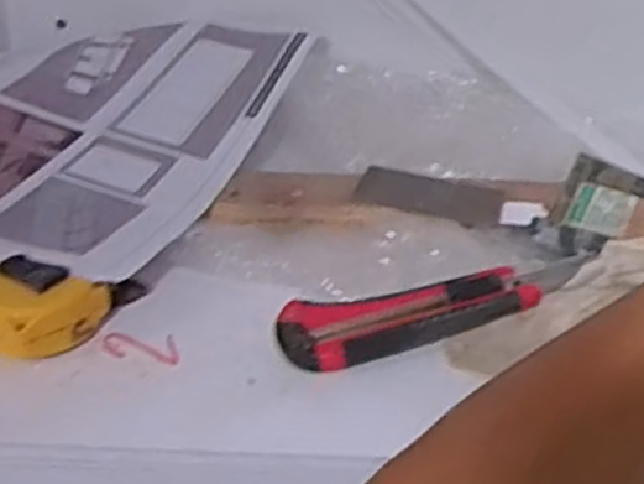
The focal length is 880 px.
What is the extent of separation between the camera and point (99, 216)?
21.27 inches

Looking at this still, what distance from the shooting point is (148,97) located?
639mm

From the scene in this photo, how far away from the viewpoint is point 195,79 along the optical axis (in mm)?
653

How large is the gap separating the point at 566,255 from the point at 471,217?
75 millimetres

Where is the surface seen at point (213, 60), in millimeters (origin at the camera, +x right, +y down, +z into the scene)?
(-80, -137, 671)

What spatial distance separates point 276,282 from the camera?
0.52 m

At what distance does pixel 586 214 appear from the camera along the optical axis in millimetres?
524

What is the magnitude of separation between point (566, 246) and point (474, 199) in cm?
7.5

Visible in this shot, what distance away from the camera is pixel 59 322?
1.540 ft

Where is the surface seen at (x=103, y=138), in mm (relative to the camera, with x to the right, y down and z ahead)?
(-140, -69, 601)

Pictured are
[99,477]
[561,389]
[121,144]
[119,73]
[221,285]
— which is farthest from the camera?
[119,73]

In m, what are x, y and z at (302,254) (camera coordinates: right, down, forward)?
(-0.011, 0.007, 0.538)

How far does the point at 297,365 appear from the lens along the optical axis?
0.47 m

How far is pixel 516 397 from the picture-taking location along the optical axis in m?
0.34

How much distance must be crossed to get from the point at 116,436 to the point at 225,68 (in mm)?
319

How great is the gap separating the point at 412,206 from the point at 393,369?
0.437 feet

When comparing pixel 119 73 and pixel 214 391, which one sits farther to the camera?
pixel 119 73

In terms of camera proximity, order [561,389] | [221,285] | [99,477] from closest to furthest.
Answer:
[561,389]
[99,477]
[221,285]

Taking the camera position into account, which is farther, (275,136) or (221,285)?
(275,136)

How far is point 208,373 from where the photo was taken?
464 millimetres

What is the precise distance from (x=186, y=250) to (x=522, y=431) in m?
0.26

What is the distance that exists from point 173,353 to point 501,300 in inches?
6.85

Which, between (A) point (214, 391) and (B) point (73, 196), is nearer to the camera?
(A) point (214, 391)
